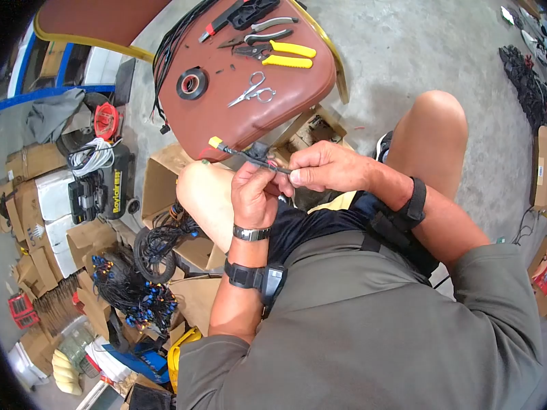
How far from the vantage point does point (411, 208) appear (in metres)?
0.243

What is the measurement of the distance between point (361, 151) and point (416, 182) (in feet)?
1.721

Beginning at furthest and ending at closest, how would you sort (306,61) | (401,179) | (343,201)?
(343,201), (306,61), (401,179)

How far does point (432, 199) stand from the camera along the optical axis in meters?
0.238

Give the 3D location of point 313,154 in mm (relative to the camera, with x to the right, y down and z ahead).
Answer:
(55, -70, 279)

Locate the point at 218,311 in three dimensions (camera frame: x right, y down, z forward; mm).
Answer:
(-97, 182, 320)

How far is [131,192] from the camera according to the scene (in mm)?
1241

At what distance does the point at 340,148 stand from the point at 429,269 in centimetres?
30.1

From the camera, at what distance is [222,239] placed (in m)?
0.429

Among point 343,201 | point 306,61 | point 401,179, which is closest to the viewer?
point 401,179

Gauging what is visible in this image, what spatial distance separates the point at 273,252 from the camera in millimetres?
420

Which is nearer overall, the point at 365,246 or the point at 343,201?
the point at 365,246

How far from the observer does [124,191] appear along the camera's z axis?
1.112 metres

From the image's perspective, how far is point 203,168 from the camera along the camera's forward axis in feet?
1.297

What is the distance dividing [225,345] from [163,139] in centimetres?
109.3

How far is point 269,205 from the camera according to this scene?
33.5 centimetres

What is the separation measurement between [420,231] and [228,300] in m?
0.323

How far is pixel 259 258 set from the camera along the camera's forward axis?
33.3 centimetres

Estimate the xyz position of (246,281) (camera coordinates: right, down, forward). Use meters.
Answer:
(-0.044, 0.120, 0.316)

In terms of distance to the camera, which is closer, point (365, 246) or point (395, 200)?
point (395, 200)

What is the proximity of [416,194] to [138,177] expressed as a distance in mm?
1455

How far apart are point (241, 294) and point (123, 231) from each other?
1.569 metres
